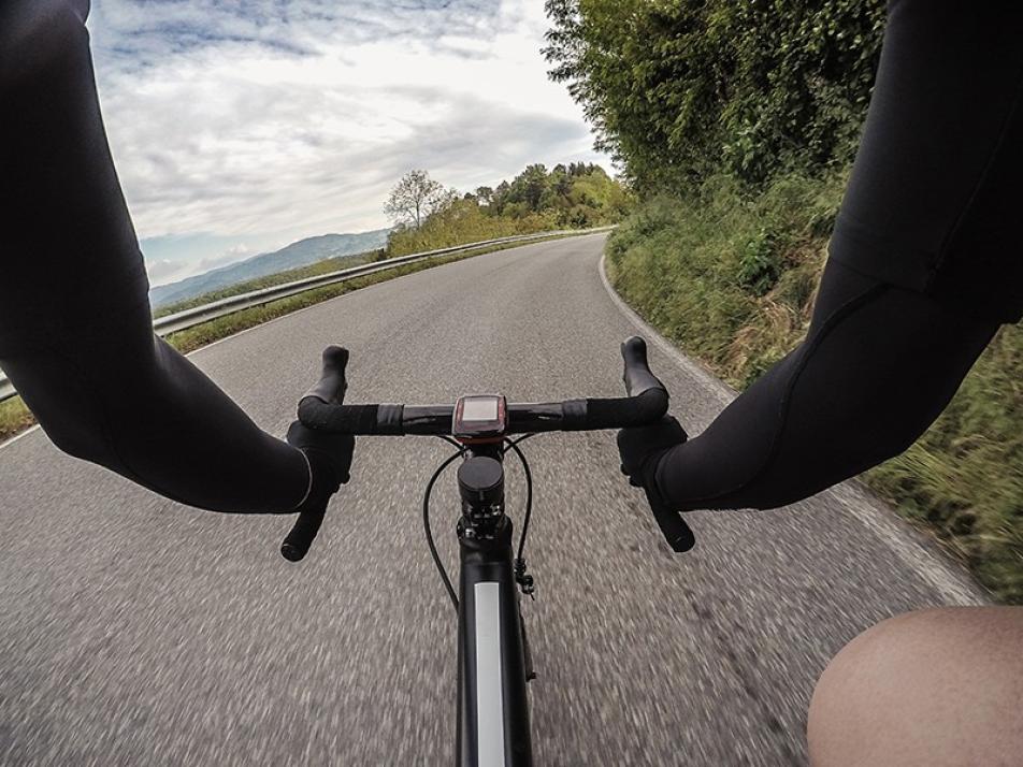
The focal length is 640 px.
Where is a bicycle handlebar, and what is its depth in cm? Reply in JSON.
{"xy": [517, 423], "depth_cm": 71.5}
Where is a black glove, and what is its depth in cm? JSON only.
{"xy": [322, 461], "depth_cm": 75.5}
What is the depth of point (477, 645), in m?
0.608
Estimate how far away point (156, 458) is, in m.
0.626
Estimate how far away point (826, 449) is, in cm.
61.7
